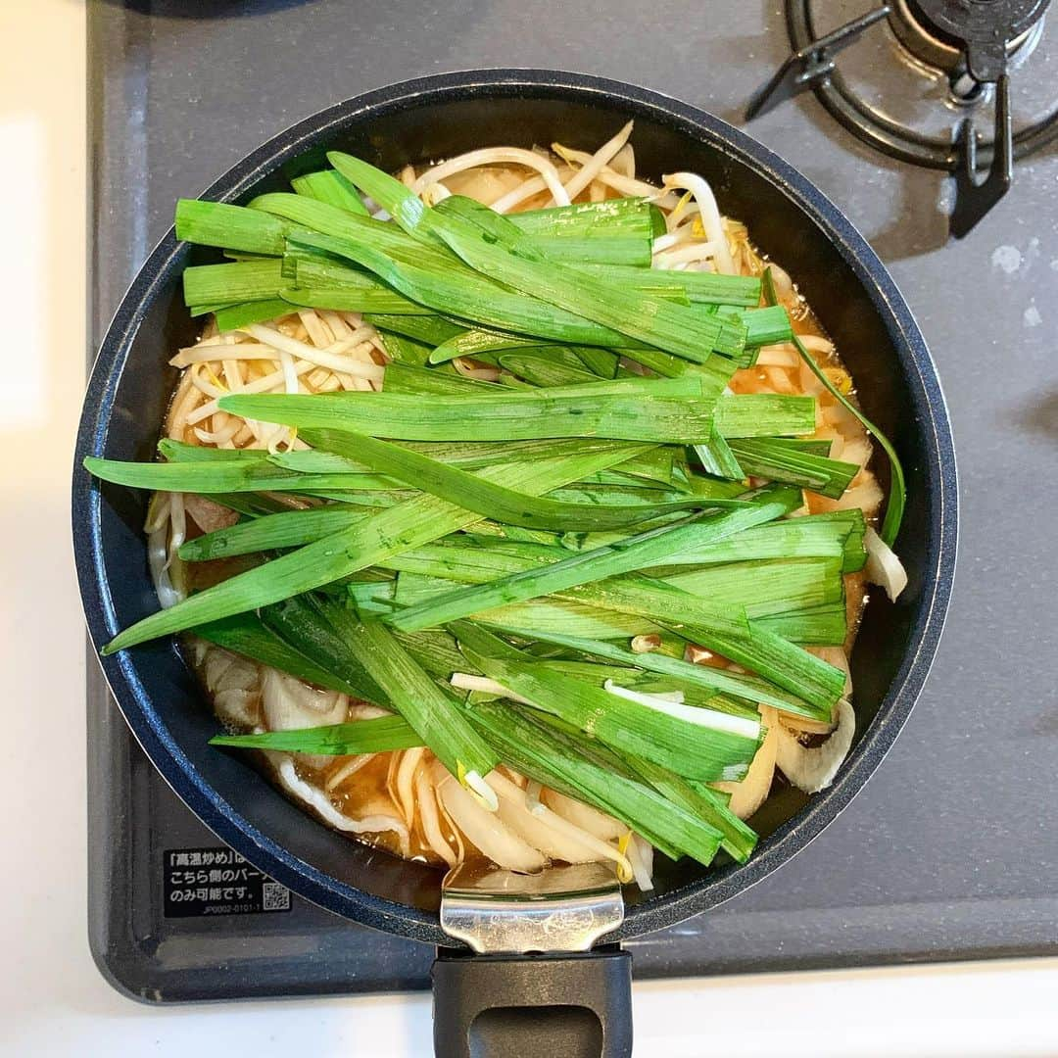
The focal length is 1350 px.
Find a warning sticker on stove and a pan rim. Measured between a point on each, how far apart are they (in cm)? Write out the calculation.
Warning sticker on stove: at (216, 885), depth ≈ 38.1 cm
Pan rim: at (815, 214), depth ≈ 34.7 cm
Difference in the image plane ≈ 24.2 cm
Depth difference = 38.1 - 34.7 = 3.4 cm
Straight-line distance = √(difference in the image plane² + depth difference²) = √(24.2² + 3.4²) = 24.4 cm
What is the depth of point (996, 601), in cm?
38.9
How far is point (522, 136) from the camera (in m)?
0.377
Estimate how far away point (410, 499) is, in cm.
33.5
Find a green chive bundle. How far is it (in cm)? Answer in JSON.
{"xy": [516, 503], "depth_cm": 32.6}
